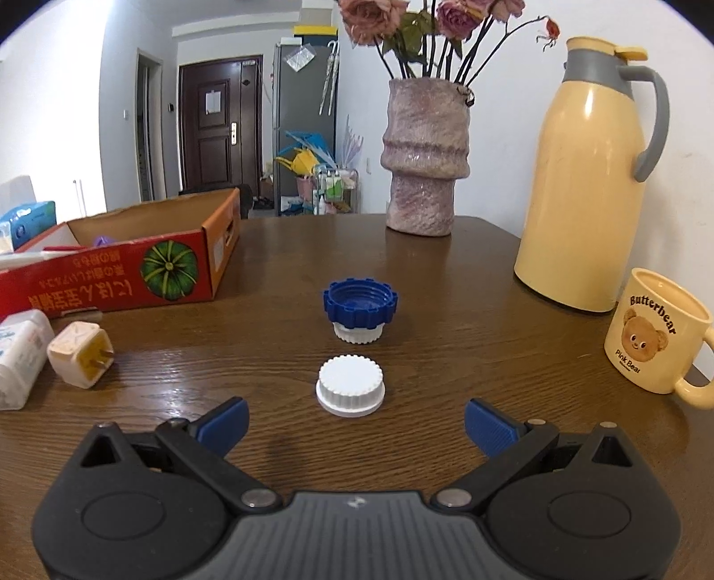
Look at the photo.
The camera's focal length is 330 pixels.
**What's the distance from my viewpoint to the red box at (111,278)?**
10 inches.

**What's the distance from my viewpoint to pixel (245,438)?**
6 inches.

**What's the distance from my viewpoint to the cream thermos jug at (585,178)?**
10 inches.

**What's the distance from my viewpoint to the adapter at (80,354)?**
7 inches.

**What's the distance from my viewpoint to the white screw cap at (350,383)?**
7 inches.

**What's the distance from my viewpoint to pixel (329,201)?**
71 inches.

